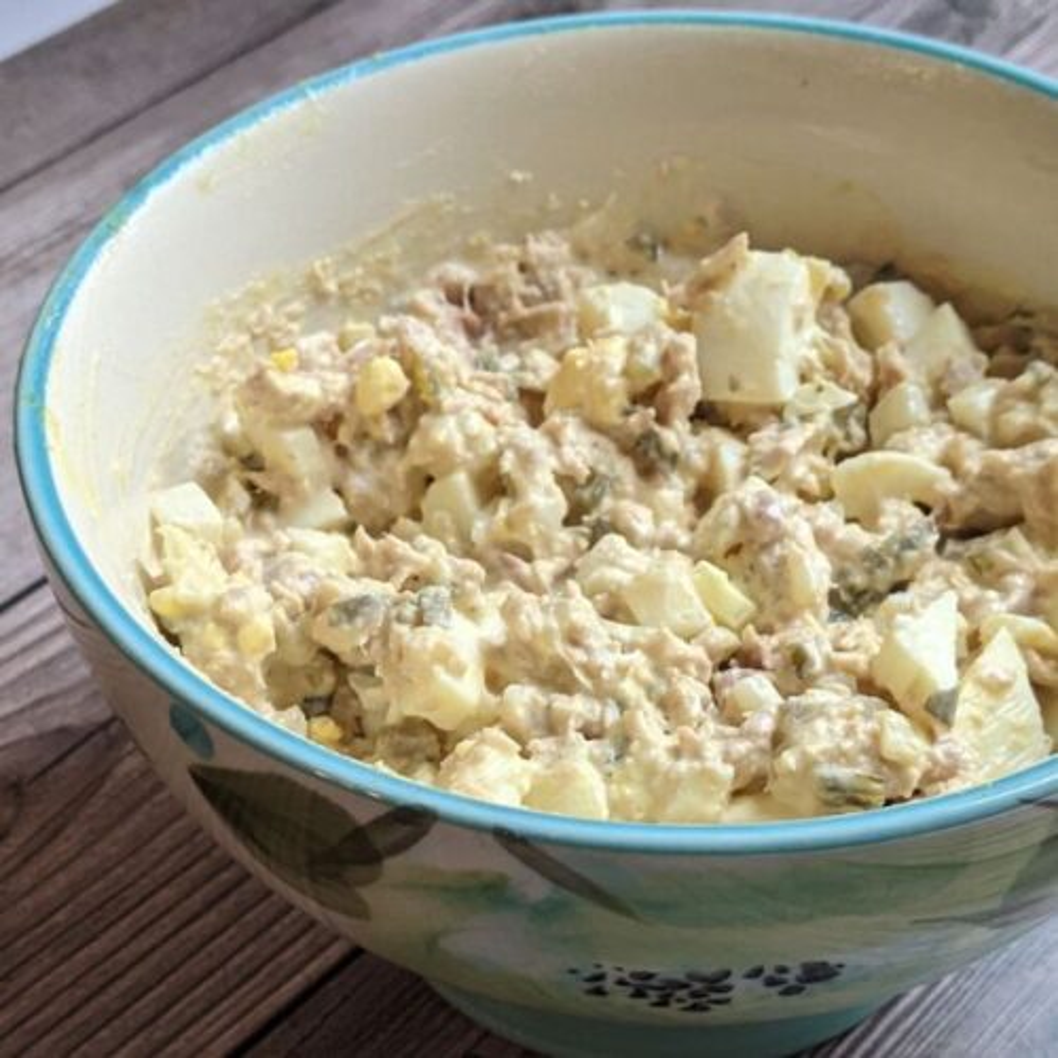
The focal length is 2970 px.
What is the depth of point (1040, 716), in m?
0.440
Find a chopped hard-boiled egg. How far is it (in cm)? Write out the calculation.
Position in the image: (756, 331)
Edges: (731, 400), (786, 252)
Size in the image = √((786 − 731)² + (400 − 252)²) = 158 px
True size ≈ 2.6 cm
Depth = focal length × true size ÷ size in the image = 2970 × 2.6 ÷ 158 = 48.9 cm
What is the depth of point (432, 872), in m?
0.379
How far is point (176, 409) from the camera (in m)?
0.482
